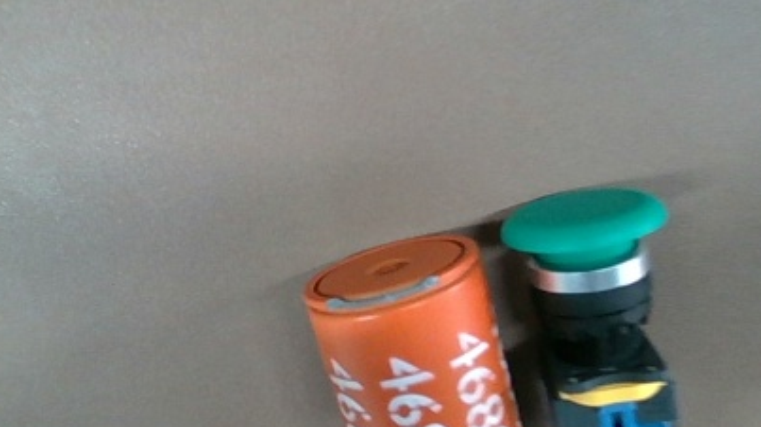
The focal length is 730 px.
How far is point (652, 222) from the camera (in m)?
0.17
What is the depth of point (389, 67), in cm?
19.1
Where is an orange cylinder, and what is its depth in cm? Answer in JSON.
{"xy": [401, 310], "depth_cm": 16.5}
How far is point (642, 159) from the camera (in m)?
0.19
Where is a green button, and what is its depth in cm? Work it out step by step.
Pixel: (582, 229)
Opposite edges: (503, 230), (658, 230)
Size in the image = 658 − 503 = 155 px
Actual size ≈ 3.6 cm
Depth = focal length × actual size ÷ size in the image = 730 × 3.6 ÷ 155 = 17.0 cm
